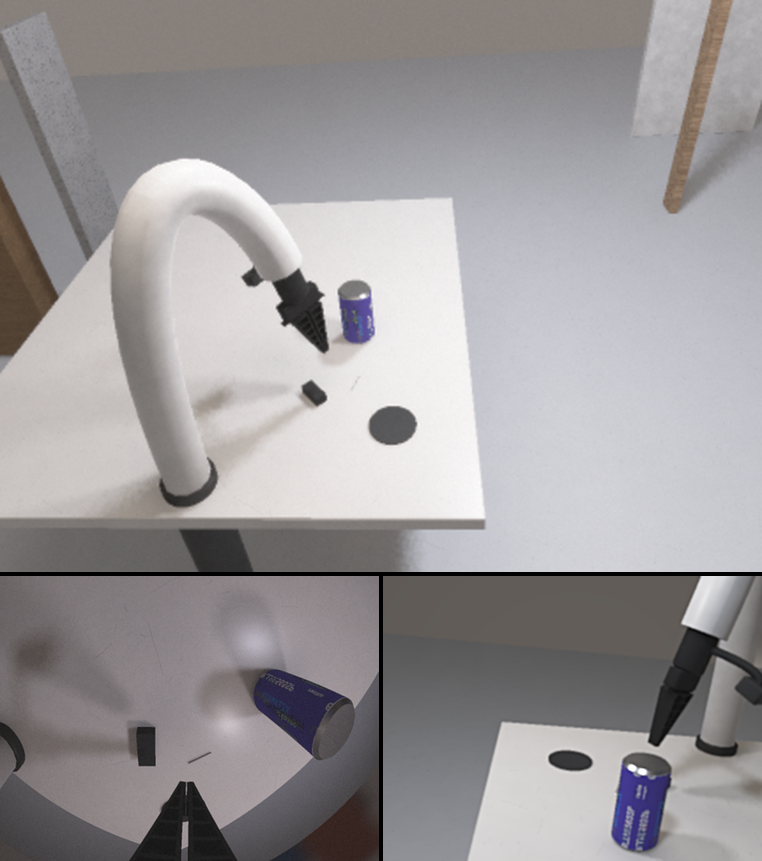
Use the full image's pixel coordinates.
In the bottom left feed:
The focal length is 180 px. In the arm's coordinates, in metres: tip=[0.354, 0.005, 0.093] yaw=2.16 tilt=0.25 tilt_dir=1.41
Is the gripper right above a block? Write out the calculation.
Block: at (146, 746)
Going straight down, the gripper lands at: (175, 739)
Gap right in the picture ≈ -0.038 m
Gap up in the picture ≈ 0.004 m
Picture right, in the arm's axes = (cos(yaw), sin(yaw)) = (cos(2.16), sin(2.16)) = (-0.556, 0.831)
Picture up, in the arm's axes = (-sin(yaw), cos(yaw)) = (-0.831, -0.556)
Move = gap right · picture right + gap up · picture up = -0.038 · (-0.556, 0.831) + 0.004 · (-0.831, -0.556) = (0.018, -0.034) m
Goal = tip + move = (0.354, 0.005) + (0.018, -0.034) = (0.372, -0.029) m
Length of the move = √(0.018² + (-0.034)²) = 0.038 m
Lined up (within 0.02 m)? 0.038 ≥ 0.02, so no
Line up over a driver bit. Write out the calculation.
Driver bit: at (199, 758)
Going straight down, the gripper lands at: (175, 739)
Gap right in the picture ≈ 0.035 m
Gap up in the picture ≈ -0.033 m
Picture right, in the arm's axes = (cos(yaw), sin(yaw)) = (cos(2.16), sin(2.16)) = (-0.556, 0.831)
Picture up, in the arm's axes = (-sin(yaw), cos(yaw)) = (-0.831, -0.556)
Move = gap right · picture right + gap up · picture up = 0.035 · (-0.556, 0.831) + (-0.033) · (-0.831, -0.556) = (0.008, 0.047) m
Goal = tip + move = (0.354, 0.005) + (0.008, 0.047) = (0.362, 0.052) m
Length of the move = √(0.008² + 0.047²) = 0.048 m
Lined up before moving (within 0.02 m)? 0.048 ≥ 0.02, so no
